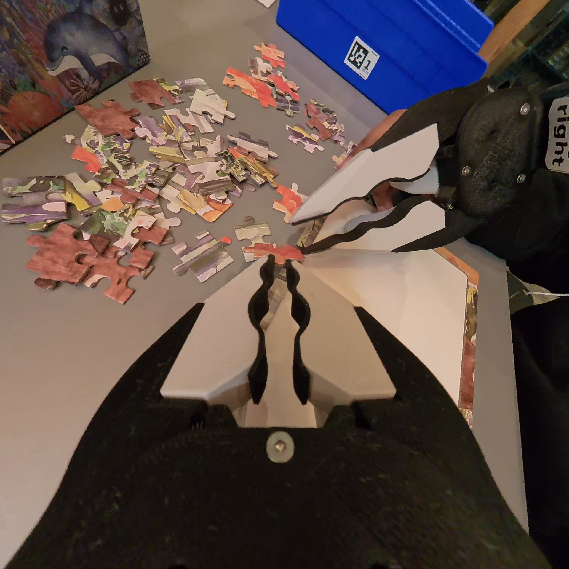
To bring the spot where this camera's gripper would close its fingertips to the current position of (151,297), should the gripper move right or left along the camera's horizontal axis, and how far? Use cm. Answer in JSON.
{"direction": "left", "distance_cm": 8.9}

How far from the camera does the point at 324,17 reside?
0.31m

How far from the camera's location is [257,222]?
0.692 feet

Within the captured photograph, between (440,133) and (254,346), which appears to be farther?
(440,133)

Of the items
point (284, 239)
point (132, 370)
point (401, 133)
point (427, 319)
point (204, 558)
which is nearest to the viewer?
point (204, 558)

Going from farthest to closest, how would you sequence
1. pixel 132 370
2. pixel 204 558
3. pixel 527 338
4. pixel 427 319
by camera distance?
pixel 527 338
pixel 427 319
pixel 132 370
pixel 204 558

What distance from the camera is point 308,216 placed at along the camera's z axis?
0.16 metres

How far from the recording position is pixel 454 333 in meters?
0.25

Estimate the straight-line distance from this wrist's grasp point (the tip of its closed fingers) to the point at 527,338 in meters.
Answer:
0.32

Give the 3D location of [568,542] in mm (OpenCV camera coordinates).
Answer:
(216, 196, 182)

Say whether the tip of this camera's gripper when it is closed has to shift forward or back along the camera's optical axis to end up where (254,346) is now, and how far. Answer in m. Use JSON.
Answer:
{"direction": "back", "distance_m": 0.074}

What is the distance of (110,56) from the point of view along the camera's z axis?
0.641 feet

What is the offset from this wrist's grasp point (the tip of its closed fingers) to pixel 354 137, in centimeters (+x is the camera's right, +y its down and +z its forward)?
(9.1, -17.6, 15.7)

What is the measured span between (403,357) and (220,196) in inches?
7.20

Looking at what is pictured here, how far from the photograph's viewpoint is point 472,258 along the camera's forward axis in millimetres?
309

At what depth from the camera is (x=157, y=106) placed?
215 millimetres

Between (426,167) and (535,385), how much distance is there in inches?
10.28

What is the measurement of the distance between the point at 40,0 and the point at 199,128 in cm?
10.8

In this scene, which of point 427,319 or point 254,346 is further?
point 427,319

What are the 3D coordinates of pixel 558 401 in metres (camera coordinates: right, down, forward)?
(0.258, 0.110, 0.225)

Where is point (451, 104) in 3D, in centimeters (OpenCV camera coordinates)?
(9.6, -10.4, 13.8)

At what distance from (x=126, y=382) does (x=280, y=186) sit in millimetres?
212

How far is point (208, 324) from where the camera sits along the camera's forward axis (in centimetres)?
8.7

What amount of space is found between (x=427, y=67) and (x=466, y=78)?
0.05 meters

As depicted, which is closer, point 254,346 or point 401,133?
point 254,346

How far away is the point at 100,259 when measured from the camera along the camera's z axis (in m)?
0.15

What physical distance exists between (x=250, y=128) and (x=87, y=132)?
14.2 centimetres
